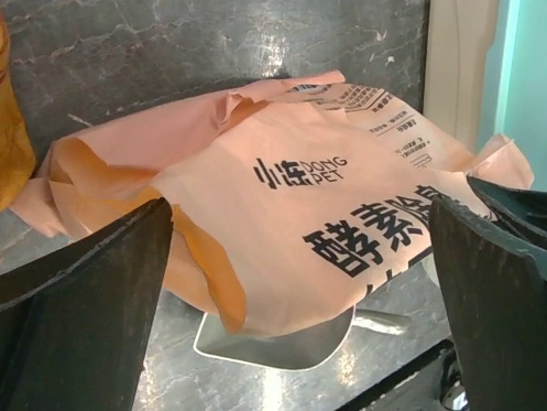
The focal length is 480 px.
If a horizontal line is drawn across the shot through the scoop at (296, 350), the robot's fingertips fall above it.
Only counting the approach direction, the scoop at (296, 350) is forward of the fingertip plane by 1.4 inches.
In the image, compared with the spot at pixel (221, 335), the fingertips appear higher.
